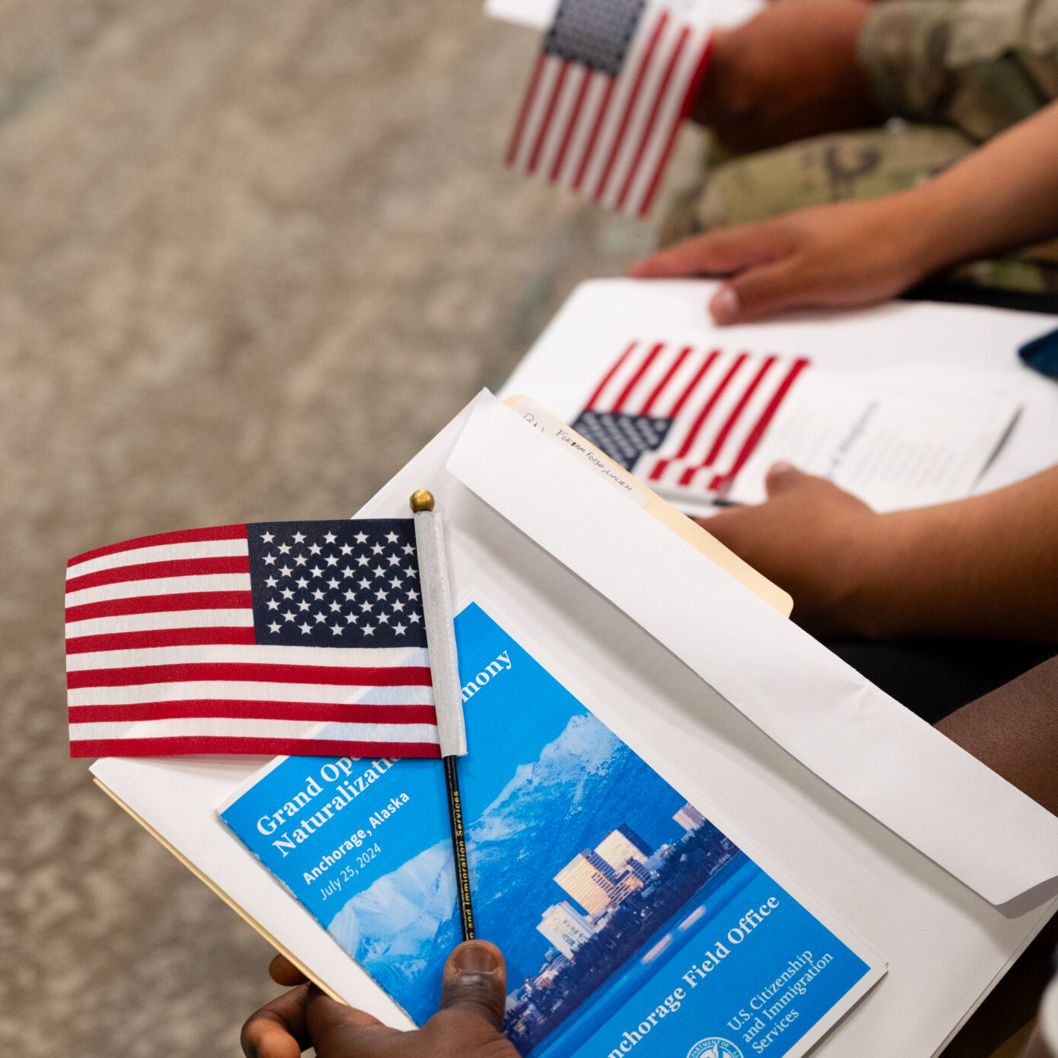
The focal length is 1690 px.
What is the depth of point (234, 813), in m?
0.662
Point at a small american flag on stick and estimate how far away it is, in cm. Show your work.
Location: (250, 642)
Endpoints: (67, 646), (425, 638)
Size in the image = sqrt((425 - 67)^2 + (646 - 638)^2) = 358 px
Real size ≈ 14.5 cm
Distance = focal length * real size / size in the image = 1690 * 14.5 / 358 = 68.4 cm
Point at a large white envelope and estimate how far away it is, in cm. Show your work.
Location: (716, 776)
Endpoints: (366, 511), (988, 986)
Size in the image = sqrt((988 - 366)^2 + (986 - 511)^2) = 783 px
Real size ≈ 30.3 cm
Distance = focal length * real size / size in the image = 1690 * 30.3 / 783 = 65.4 cm
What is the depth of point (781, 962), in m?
0.645
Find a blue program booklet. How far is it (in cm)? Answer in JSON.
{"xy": [567, 914], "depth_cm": 65.7}
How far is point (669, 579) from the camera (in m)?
0.674
